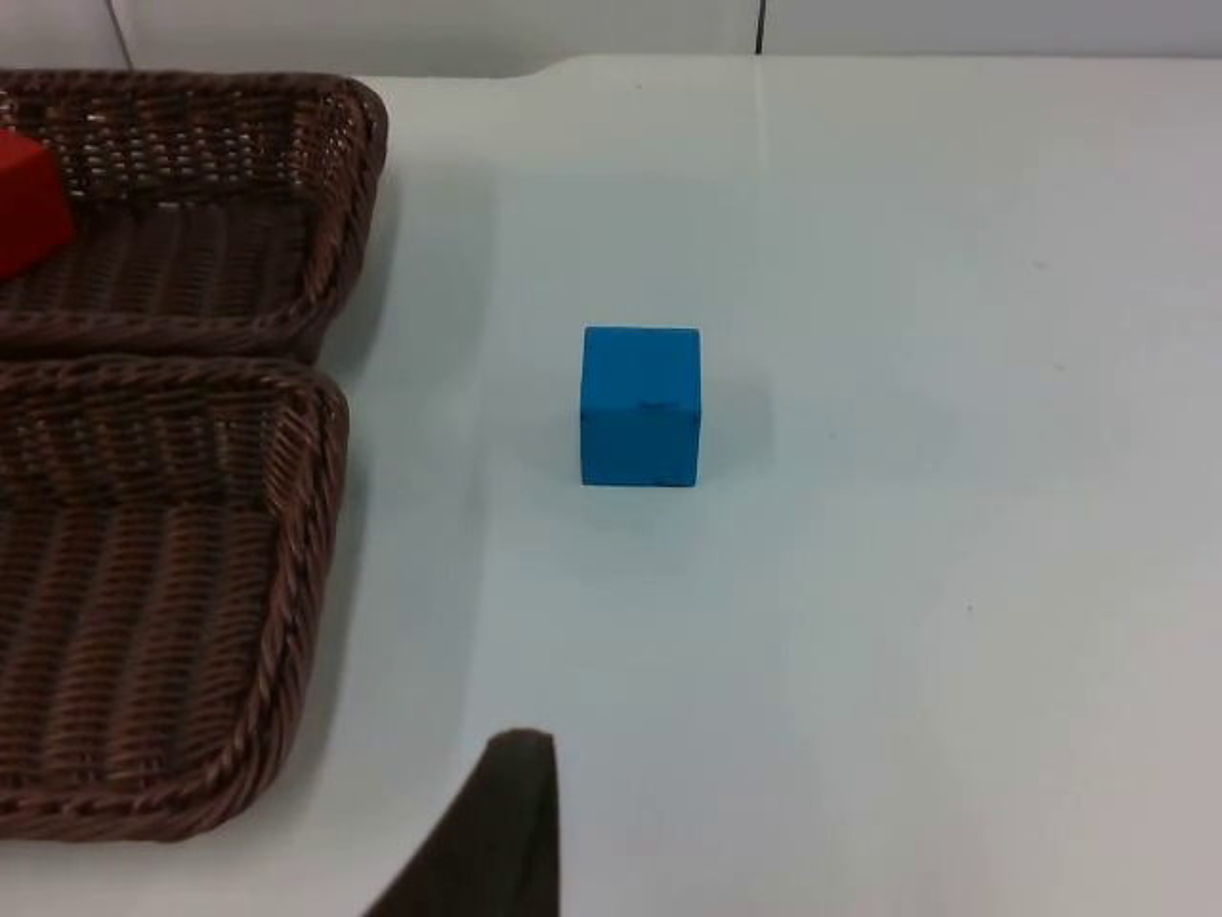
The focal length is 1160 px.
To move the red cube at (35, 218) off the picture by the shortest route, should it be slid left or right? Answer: left
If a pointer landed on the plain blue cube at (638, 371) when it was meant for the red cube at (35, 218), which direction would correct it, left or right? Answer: left
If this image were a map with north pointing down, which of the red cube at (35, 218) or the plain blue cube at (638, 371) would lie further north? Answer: the plain blue cube
